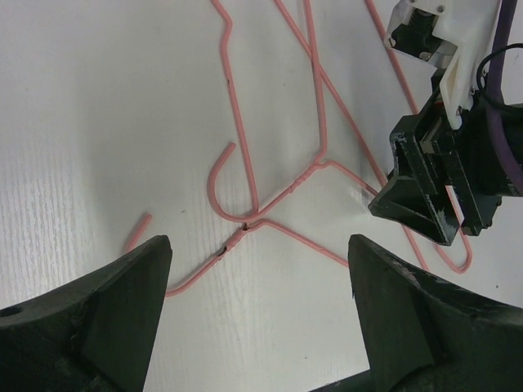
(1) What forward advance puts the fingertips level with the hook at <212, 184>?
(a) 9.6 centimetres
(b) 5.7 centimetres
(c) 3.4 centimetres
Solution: a
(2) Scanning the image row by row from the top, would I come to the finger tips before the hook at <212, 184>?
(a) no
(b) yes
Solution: a
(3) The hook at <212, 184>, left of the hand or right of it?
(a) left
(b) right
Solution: a
